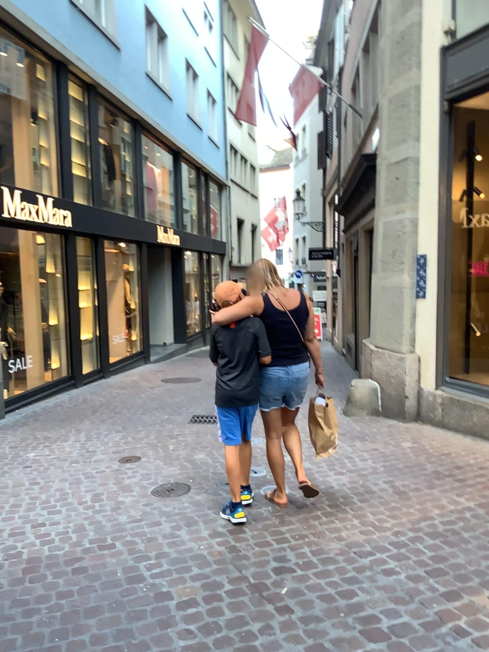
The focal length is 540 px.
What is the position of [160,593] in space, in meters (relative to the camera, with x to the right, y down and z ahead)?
(-0.39, 1.28, 2.52)

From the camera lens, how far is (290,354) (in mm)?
3387

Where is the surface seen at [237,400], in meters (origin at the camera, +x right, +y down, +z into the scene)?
(-0.04, 0.50, 3.34)

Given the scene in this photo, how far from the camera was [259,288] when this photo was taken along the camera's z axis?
337 centimetres

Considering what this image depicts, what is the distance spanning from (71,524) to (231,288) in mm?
1759

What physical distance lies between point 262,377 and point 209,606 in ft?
4.52

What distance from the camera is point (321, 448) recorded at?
12.1ft

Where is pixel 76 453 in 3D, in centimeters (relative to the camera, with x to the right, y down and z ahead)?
(-148, 119, 478)

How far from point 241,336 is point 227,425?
57 cm

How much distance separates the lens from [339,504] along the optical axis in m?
3.55

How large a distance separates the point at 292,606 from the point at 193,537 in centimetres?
88

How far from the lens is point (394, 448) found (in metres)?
4.73

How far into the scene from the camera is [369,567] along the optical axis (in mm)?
2691

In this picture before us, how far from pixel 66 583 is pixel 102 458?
6.71 feet

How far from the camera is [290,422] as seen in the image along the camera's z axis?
3.59 meters

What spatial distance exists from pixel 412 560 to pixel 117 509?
73.5 inches

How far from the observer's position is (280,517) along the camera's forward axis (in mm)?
3373

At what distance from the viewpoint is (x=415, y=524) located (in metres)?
3.17
